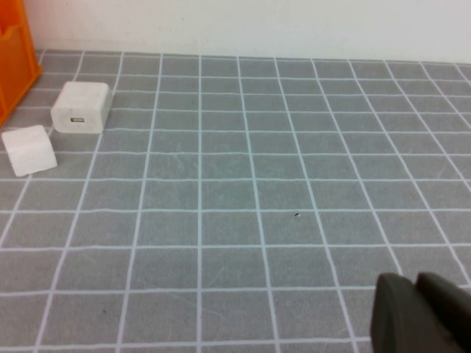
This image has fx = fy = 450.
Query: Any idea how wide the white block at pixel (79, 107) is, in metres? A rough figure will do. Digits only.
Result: 0.05
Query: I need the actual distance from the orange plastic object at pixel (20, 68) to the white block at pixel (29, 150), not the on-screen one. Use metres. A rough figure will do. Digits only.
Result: 0.13
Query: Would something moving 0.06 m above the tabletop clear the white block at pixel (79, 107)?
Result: yes
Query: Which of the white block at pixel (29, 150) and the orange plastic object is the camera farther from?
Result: orange plastic object
